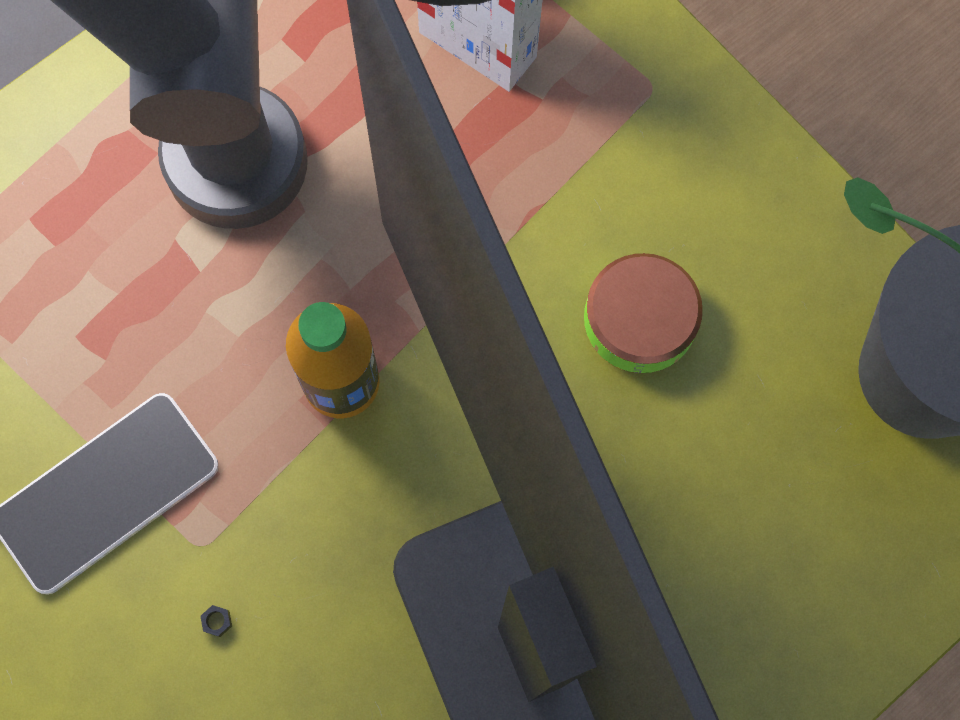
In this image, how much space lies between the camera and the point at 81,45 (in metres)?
1.102

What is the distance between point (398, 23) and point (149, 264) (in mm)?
545

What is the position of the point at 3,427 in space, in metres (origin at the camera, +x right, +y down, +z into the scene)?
(-0.351, 0.050, 1.019)

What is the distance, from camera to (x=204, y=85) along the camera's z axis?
0.857 metres

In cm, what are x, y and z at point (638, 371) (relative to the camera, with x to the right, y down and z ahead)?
(11.7, 0.9, 102.6)

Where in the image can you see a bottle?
(333, 359)

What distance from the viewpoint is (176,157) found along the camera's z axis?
1.039m

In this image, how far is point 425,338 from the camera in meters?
1.040

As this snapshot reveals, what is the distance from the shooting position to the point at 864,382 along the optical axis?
1015 millimetres

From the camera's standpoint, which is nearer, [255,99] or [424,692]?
[255,99]

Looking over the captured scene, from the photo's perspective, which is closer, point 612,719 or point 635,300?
point 612,719

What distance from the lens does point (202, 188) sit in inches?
40.64

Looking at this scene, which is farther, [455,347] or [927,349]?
[927,349]

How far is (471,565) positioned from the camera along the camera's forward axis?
3.231 feet

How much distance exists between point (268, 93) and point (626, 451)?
38.3 centimetres

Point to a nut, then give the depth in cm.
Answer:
(206, 620), 97.4 cm

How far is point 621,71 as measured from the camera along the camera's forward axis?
110.0cm

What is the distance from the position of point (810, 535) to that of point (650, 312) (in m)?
0.199

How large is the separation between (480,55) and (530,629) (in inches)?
20.51
